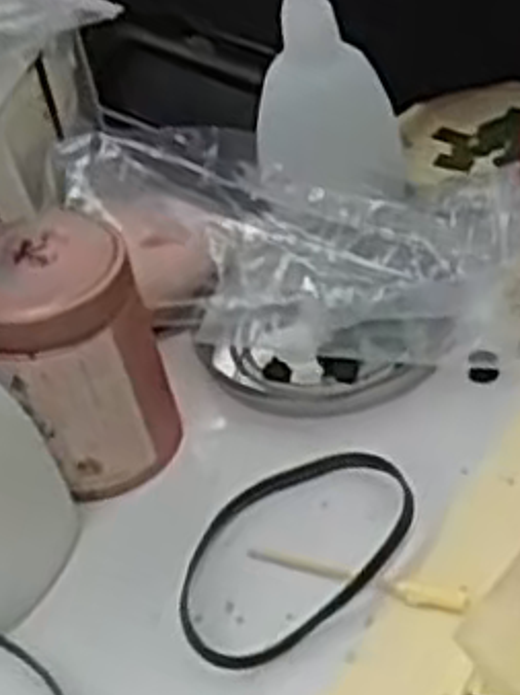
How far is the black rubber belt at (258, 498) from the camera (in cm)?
33.5
